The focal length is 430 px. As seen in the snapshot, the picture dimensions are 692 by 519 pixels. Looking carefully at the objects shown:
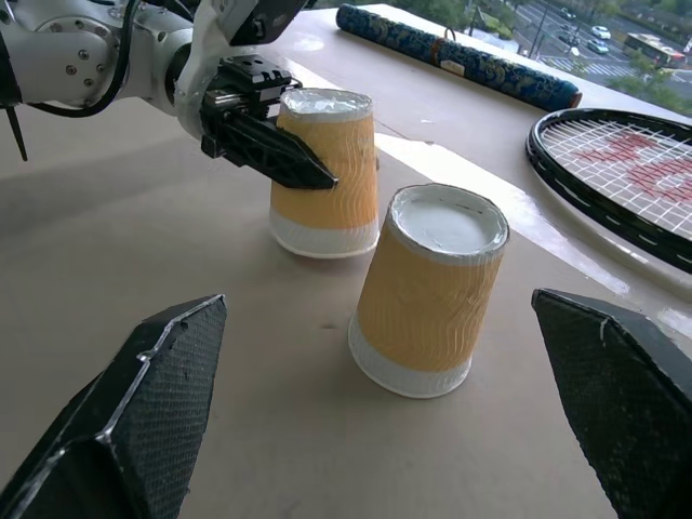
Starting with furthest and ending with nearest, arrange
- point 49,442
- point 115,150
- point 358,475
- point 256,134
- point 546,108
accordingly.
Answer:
point 546,108, point 115,150, point 256,134, point 358,475, point 49,442

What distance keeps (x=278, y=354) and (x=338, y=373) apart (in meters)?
0.032

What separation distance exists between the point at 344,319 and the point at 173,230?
0.420ft

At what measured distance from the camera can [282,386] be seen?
20.0 cm

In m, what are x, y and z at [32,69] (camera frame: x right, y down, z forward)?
(-0.177, -0.108, 0.242)

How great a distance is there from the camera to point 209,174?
32.6 centimetres

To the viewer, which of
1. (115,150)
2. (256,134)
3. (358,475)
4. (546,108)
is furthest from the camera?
(546,108)

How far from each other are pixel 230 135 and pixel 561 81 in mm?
420

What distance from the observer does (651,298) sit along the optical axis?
26.5 cm

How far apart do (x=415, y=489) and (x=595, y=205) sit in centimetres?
26.4

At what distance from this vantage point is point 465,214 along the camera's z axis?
0.189 metres

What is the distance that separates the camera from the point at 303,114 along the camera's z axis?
222mm

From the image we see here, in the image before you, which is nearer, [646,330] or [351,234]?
[646,330]

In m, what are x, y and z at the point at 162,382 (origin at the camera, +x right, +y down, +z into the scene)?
(-0.029, 0.020, 0.070)

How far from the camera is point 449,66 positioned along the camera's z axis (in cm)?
55.4

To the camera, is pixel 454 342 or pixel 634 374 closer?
pixel 634 374

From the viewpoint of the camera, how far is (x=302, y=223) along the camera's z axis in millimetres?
254

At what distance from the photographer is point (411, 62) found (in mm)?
575

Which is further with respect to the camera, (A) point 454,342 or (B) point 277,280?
(B) point 277,280

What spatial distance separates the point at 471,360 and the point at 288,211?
0.133 meters

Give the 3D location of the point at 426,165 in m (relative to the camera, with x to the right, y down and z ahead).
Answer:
(0.073, -0.078, 0.361)

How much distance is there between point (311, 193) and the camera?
0.242m

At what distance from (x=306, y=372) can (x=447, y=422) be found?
0.069m
